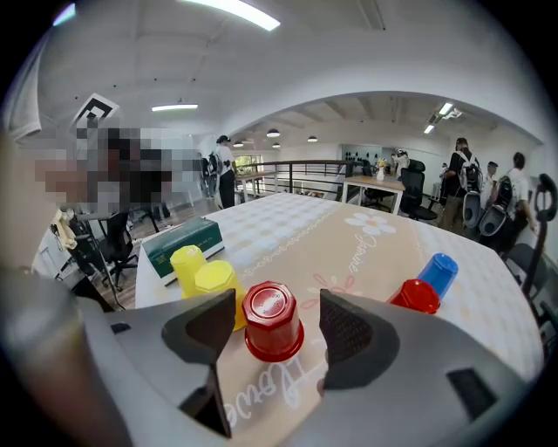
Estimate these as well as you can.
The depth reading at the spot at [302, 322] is 15.2 cm.
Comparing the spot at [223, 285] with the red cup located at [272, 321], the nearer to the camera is the red cup located at [272, 321].
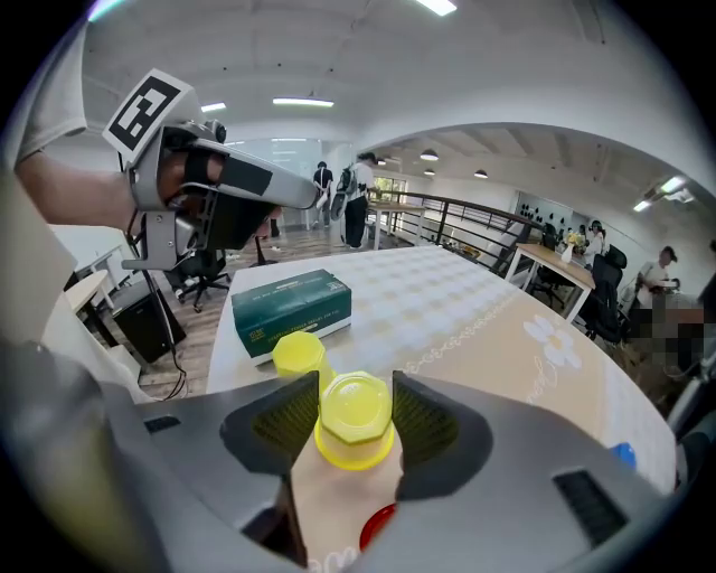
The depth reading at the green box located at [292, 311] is 19.4 cm.
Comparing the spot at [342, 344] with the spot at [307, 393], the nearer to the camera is the spot at [307, 393].
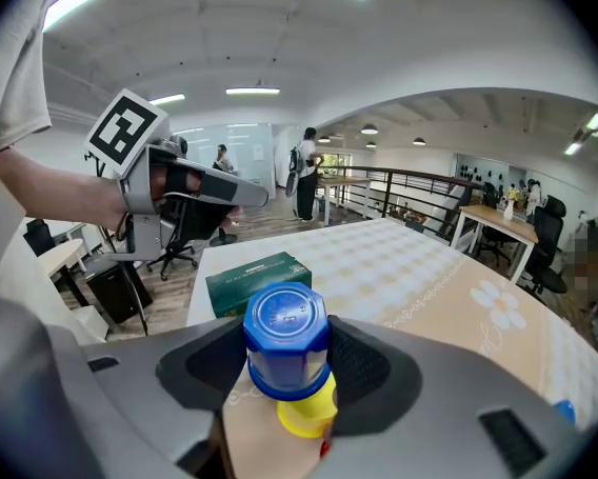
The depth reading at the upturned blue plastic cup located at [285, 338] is 7.2 cm.
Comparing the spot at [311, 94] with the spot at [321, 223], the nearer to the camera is the spot at [321, 223].
